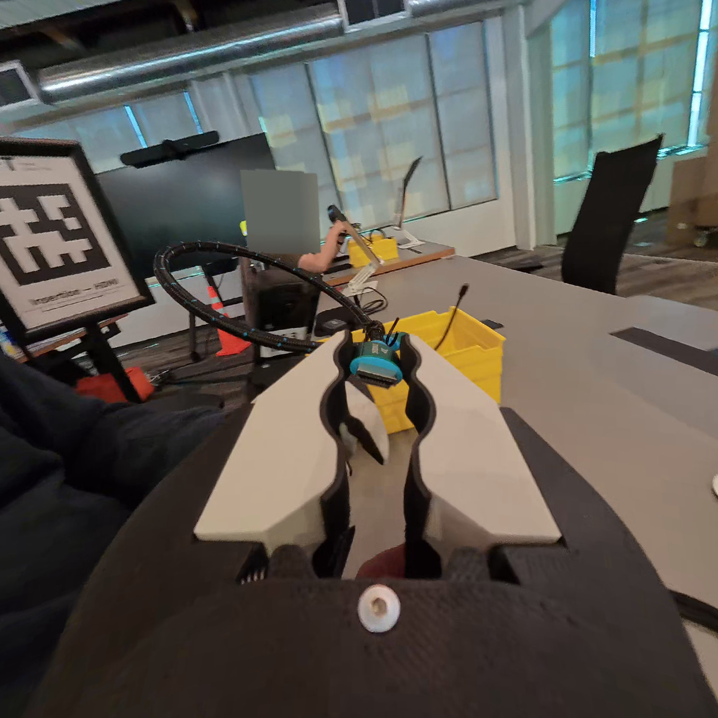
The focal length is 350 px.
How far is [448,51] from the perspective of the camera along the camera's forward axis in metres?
4.42

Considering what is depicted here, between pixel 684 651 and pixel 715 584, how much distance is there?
29.2 centimetres

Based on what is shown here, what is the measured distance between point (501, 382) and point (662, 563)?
1.041 ft

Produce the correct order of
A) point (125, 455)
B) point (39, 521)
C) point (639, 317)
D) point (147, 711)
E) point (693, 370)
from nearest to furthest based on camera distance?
point (147, 711) → point (39, 521) → point (125, 455) → point (693, 370) → point (639, 317)

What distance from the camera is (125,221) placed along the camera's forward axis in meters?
3.49

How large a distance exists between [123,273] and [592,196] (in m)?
1.48

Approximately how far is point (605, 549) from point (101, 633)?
0.266 ft

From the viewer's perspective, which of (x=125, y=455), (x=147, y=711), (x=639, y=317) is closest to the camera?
(x=147, y=711)

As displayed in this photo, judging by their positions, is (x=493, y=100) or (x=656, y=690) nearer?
(x=656, y=690)

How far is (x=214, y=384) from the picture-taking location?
9.865ft

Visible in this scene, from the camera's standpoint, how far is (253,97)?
4.45 m

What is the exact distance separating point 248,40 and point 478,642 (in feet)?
16.14

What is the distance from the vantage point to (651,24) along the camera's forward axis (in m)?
4.33

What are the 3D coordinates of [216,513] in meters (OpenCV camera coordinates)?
(-0.027, 0.030, 0.067)

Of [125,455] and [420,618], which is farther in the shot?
[125,455]

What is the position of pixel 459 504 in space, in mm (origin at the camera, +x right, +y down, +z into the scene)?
(20, 29, 67)

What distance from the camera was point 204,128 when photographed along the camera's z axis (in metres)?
4.35

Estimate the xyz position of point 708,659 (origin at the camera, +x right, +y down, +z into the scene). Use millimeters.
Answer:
(210, 180, 189)

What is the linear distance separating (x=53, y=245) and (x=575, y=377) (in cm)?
91.1

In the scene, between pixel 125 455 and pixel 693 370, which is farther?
pixel 693 370

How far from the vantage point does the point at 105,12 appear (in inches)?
127.56

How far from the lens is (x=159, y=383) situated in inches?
127.28

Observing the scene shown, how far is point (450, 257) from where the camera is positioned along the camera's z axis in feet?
6.01
